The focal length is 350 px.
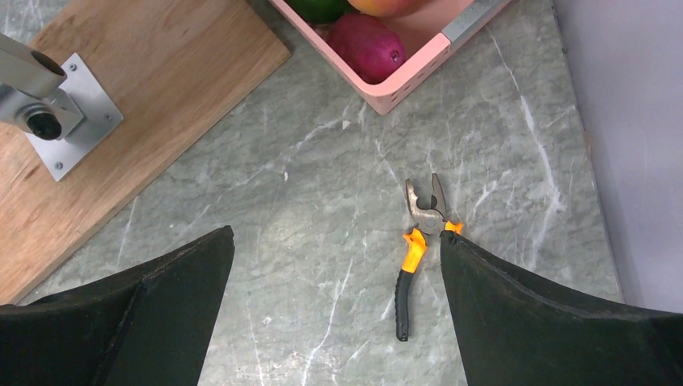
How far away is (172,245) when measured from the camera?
1.138ft

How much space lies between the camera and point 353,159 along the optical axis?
1.055 ft

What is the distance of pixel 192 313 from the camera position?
0.110 m

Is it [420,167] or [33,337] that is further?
[420,167]

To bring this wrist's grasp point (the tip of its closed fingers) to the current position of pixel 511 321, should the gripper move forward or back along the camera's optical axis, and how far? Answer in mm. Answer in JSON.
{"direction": "back", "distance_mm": 67}

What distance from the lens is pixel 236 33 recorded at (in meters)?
0.340

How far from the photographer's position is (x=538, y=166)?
0.293m

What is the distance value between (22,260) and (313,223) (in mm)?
314

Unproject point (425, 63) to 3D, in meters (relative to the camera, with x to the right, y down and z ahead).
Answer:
(0.052, -0.086, 0.233)

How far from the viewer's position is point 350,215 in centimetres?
31.7

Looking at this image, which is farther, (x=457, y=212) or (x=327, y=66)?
(x=327, y=66)

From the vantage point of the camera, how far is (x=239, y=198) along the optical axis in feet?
1.109

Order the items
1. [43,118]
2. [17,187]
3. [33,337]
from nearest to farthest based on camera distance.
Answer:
[33,337] → [43,118] → [17,187]

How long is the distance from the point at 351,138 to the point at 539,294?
10.21 inches

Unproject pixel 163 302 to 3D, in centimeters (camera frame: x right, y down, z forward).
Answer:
(-5.0, 3.0, 9.4)

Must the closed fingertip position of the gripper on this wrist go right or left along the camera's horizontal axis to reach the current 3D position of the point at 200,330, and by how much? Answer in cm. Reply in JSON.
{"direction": "left", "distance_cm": 4.4}

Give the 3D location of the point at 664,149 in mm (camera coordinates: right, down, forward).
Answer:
(206, -27, 225)

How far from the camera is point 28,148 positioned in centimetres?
37.2

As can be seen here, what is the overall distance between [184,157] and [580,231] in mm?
369

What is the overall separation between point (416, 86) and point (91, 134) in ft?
1.083

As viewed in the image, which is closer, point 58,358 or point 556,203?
point 58,358

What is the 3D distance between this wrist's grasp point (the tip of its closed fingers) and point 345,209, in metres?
0.170

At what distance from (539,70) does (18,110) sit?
461 mm

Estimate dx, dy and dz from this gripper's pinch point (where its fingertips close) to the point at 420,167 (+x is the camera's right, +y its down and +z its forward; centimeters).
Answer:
(7.0, -4.0, 16.1)

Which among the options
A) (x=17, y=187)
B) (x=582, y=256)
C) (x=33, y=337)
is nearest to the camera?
(x=33, y=337)

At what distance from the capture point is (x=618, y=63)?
25.2 cm

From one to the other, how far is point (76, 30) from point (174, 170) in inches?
7.67
